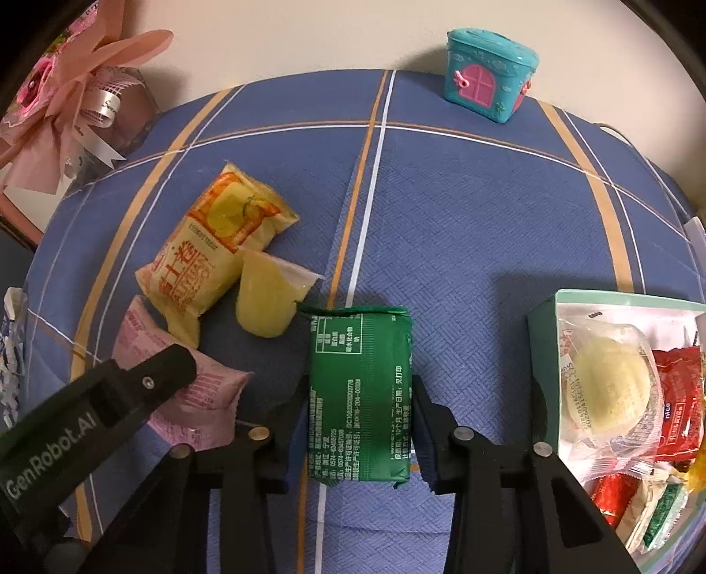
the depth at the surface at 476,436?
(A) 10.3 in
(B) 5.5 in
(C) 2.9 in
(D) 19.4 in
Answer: (C) 2.9 in
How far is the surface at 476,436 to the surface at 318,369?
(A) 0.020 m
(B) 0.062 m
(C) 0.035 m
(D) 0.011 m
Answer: (B) 0.062 m
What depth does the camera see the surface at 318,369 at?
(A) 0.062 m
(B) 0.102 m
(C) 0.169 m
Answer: (B) 0.102 m
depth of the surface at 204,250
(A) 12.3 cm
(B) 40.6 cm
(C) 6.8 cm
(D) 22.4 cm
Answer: (A) 12.3 cm
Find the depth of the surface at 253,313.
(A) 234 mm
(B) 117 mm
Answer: (B) 117 mm
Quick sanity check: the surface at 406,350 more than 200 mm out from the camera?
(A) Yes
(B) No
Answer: (B) No
